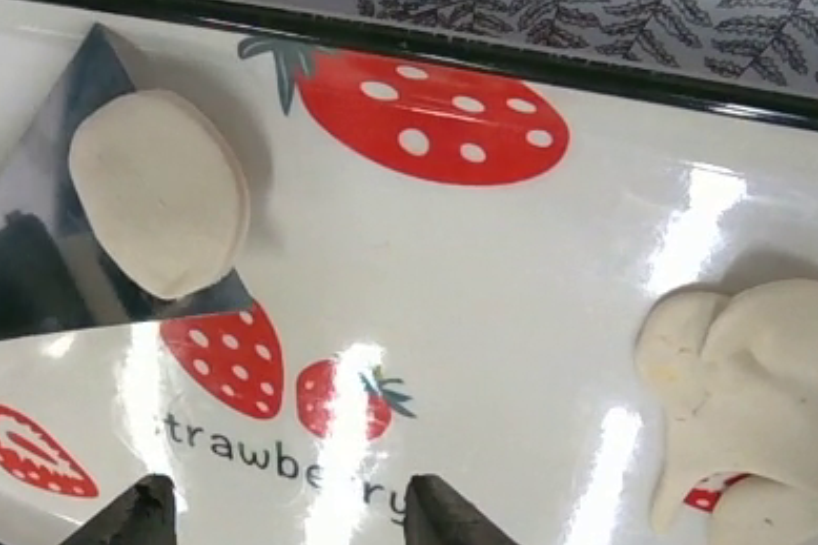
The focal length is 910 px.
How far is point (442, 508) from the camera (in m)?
0.123
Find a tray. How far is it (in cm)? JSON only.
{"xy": [573, 280], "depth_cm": 22.8}
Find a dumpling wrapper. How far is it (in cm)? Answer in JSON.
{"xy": [158, 192], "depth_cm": 24.4}
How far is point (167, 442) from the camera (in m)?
0.344
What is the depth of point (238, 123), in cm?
24.3
